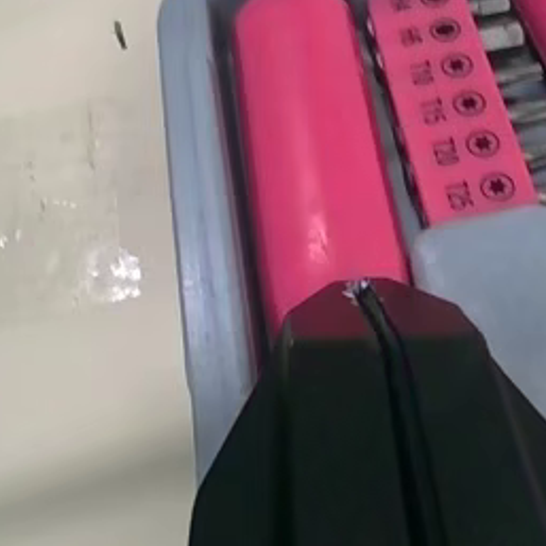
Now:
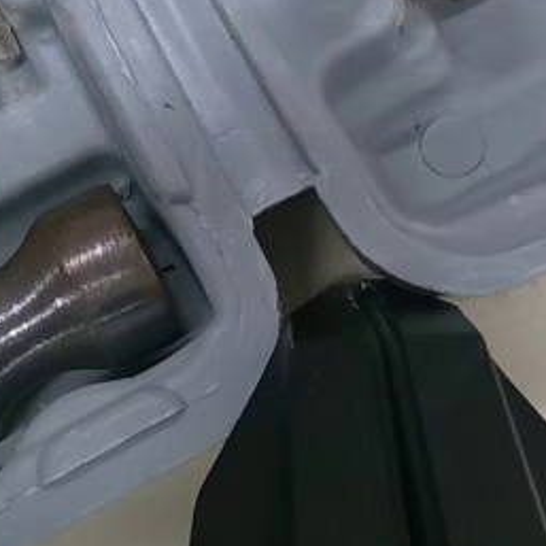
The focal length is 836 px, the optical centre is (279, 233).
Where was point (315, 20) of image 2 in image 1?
out of view
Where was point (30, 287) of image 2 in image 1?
out of view
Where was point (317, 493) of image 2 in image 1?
on the gripper
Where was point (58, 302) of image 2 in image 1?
out of view
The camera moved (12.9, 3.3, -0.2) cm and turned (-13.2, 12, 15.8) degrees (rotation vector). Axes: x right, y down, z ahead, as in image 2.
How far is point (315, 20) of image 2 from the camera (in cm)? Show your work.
Match in image 1: out of view, so can't triangulate
Estimated depth ≈ 10.5 cm
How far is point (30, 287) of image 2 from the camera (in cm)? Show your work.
Match in image 1: out of view, so can't triangulate
Estimated depth ≈ 9.8 cm
